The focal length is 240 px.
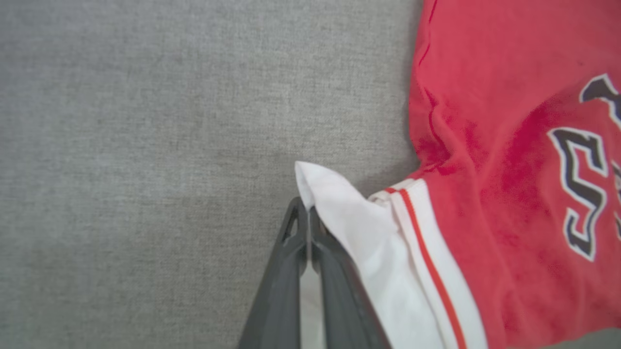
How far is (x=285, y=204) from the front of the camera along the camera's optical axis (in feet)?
0.375

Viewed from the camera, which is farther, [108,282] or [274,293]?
[108,282]

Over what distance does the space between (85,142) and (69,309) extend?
0.073 meters

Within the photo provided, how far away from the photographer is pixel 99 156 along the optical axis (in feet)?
0.340

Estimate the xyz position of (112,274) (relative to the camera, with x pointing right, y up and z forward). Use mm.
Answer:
(-87, -39, 100)

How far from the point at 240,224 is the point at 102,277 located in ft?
0.208

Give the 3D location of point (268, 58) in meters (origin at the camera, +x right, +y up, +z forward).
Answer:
(-0.022, 0.064, 0.121)

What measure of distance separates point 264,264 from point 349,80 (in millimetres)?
104

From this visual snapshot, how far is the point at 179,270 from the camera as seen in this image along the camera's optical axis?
105 mm

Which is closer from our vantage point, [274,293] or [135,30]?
[274,293]

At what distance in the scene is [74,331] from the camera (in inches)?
3.77

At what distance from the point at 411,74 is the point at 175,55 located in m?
0.124

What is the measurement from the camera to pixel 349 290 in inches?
2.49

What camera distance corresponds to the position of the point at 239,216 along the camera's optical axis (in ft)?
0.363

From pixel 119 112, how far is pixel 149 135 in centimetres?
1.8

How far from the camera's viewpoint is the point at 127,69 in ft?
0.361

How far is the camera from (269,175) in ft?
0.375

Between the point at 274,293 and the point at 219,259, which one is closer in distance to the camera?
the point at 274,293

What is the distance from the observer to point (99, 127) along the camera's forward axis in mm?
105

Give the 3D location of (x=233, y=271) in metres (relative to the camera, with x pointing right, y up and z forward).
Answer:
(-0.036, -0.040, 0.109)

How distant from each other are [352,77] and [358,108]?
0.018 metres
